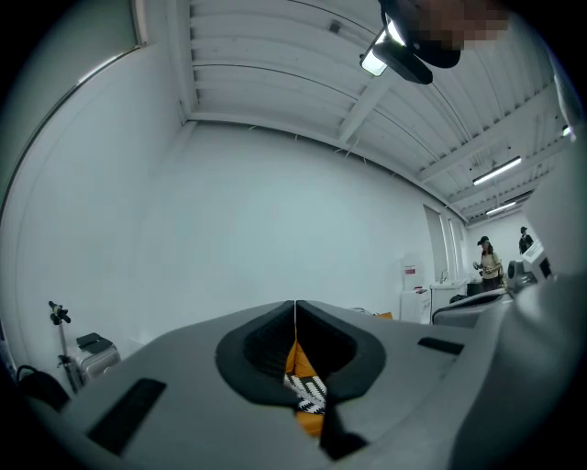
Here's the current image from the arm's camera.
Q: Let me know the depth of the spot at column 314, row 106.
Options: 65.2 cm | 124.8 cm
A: 124.8 cm
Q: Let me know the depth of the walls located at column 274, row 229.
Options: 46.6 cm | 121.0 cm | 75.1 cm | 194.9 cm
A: 121.0 cm
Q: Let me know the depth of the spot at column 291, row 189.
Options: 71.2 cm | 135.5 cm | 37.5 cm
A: 135.5 cm
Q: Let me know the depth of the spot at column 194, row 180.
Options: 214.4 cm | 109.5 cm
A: 109.5 cm
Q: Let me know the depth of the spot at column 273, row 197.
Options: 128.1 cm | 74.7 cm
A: 128.1 cm
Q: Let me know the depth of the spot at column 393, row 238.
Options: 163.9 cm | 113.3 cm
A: 163.9 cm
